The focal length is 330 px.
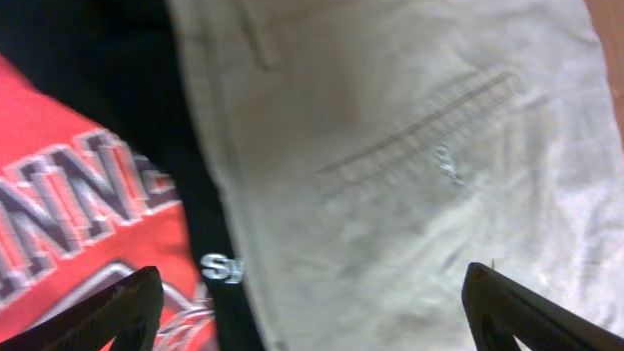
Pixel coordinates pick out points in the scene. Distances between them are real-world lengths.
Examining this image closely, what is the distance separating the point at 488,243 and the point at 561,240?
0.055 metres

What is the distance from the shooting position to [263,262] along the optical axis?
0.139 metres

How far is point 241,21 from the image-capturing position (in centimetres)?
13.6

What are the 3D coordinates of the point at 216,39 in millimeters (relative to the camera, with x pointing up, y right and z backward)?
(57, -40, -134)

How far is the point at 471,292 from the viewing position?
9.0 cm

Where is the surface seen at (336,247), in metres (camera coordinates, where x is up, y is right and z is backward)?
(-0.032, 0.011, -0.145)

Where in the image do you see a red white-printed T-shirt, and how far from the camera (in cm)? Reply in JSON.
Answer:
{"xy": [62, 234], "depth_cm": 13.5}

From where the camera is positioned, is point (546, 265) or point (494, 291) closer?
point (494, 291)

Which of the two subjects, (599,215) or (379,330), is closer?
(379,330)

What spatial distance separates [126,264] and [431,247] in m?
0.143

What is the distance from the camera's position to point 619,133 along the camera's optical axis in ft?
0.629

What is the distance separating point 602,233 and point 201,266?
23.5 cm

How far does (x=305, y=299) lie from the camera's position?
14.1 centimetres

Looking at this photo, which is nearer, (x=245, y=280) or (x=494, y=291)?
(x=494, y=291)

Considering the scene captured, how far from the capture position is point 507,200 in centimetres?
17.6

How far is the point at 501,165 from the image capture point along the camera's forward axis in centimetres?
17.6

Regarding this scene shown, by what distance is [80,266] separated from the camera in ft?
0.451

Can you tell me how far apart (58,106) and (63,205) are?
0.137ft

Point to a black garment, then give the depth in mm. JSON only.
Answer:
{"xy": [103, 63], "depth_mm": 128}
